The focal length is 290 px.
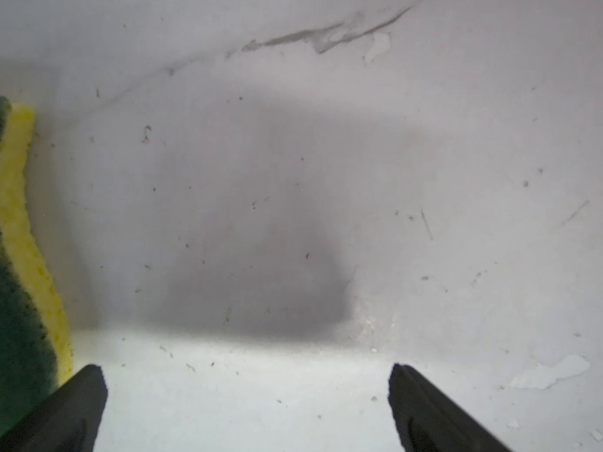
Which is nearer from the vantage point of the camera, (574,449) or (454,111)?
(454,111)

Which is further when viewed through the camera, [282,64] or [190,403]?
[190,403]

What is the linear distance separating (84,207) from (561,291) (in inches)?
7.32

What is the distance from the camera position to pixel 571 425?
0.504 ft

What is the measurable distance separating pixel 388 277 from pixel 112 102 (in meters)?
0.12

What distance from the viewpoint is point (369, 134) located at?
10.7cm

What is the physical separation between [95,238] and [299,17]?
0.329ft

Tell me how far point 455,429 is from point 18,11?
0.537ft

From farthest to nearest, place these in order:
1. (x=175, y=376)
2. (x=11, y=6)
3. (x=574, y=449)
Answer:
(x=574, y=449) → (x=175, y=376) → (x=11, y=6)

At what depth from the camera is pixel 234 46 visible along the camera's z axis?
9.2 centimetres

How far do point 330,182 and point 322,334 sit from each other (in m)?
0.06

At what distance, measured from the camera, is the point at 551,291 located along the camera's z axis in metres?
0.14

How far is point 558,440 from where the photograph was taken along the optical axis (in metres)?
0.15

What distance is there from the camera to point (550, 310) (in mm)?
138

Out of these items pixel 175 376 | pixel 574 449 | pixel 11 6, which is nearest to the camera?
pixel 11 6

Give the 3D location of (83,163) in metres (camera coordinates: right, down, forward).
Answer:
(-0.076, -0.020, 0.090)

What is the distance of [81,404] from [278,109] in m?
0.10

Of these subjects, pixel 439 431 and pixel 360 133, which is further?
pixel 360 133

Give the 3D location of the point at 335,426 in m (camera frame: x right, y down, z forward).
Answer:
(0.013, 0.080, 0.133)

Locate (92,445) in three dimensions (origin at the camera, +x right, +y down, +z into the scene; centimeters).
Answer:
(-6.3, 6.2, 8.1)

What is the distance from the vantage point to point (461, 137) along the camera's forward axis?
0.374 ft

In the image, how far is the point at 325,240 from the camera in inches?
4.45

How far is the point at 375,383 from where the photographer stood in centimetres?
13.1
